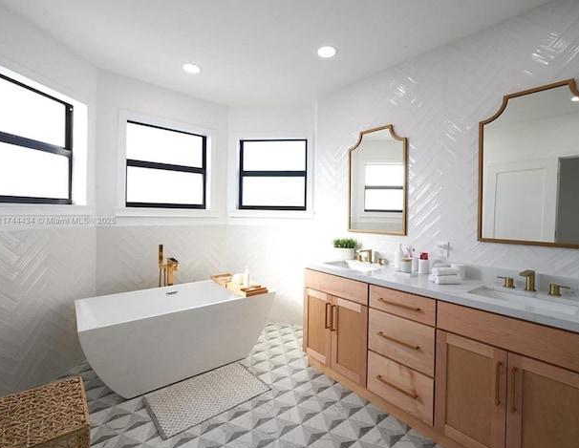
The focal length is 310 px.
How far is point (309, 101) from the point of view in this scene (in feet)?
11.6

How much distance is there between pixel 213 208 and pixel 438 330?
2.79m

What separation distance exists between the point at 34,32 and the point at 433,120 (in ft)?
9.98

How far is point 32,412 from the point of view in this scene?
1577mm

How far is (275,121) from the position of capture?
12.3 ft

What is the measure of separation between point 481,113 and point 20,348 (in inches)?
143

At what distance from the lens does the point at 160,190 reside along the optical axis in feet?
11.6

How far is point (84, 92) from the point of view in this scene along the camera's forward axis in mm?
2761

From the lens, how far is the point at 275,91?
3289 mm

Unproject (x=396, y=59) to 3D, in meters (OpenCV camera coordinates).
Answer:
(0.90, -1.37, 2.55)

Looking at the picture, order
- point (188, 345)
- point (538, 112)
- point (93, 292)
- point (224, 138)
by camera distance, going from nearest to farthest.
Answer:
1. point (538, 112)
2. point (188, 345)
3. point (93, 292)
4. point (224, 138)

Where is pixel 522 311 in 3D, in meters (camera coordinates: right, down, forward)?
(1.10, 0.41, 1.44)

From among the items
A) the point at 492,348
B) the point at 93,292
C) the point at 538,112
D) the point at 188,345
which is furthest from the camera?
the point at 93,292

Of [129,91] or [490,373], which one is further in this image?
[129,91]

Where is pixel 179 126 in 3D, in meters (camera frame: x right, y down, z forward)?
(-1.24, -1.10, 3.48)

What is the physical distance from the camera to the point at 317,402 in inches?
88.2

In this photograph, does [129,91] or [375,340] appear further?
[129,91]

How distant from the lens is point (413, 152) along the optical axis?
2.55 m

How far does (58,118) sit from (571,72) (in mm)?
3749

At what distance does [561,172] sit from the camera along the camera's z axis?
5.86 feet

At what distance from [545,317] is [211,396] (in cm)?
214

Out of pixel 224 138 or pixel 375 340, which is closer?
pixel 375 340

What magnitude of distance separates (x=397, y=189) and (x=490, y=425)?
173 cm
